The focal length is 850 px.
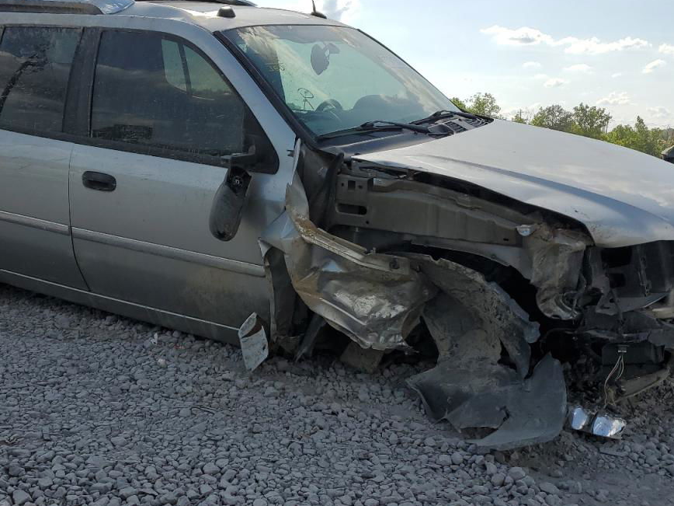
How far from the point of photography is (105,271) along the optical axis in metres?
4.73

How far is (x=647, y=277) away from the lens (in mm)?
3899

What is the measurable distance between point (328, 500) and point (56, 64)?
3.03 m

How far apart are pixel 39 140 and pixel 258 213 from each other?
5.14ft

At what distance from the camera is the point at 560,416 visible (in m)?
3.67

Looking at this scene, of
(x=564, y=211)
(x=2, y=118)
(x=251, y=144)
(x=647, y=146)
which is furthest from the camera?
(x=647, y=146)

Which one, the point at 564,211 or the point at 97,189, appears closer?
the point at 564,211

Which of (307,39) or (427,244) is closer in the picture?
(427,244)

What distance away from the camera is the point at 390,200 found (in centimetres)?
388

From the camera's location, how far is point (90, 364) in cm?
446

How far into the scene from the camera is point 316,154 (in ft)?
13.1

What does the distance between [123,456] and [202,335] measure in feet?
4.04

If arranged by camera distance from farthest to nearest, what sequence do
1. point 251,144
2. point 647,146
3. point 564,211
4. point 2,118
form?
point 647,146 → point 2,118 → point 251,144 → point 564,211

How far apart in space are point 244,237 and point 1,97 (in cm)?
198

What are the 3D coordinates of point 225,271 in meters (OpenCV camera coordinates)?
(-0.56, 0.09, 4.29)

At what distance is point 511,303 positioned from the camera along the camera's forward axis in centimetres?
376

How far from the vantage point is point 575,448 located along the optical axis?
377 cm

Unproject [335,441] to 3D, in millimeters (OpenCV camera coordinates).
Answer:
(-10, 820, 3722)

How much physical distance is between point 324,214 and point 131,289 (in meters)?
1.34

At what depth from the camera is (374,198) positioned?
3913 millimetres

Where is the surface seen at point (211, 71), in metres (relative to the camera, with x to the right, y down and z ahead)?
(-0.64, -0.92, 4.30)

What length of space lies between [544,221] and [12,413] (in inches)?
98.8
